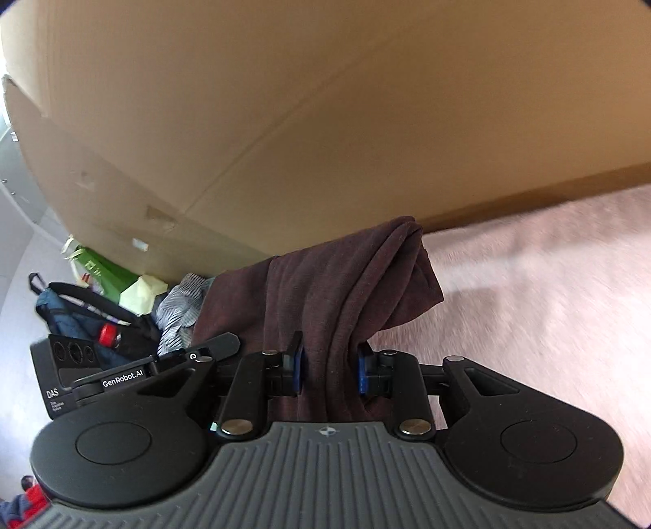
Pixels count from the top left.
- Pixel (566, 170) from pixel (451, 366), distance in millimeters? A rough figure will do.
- 171 mm.
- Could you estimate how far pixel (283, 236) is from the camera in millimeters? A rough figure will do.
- 352 mm.
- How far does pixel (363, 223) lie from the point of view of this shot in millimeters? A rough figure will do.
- 288 mm.
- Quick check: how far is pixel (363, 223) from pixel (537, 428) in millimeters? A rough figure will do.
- 253 mm.
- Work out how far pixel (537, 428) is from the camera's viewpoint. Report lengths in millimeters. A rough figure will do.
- 50 mm.
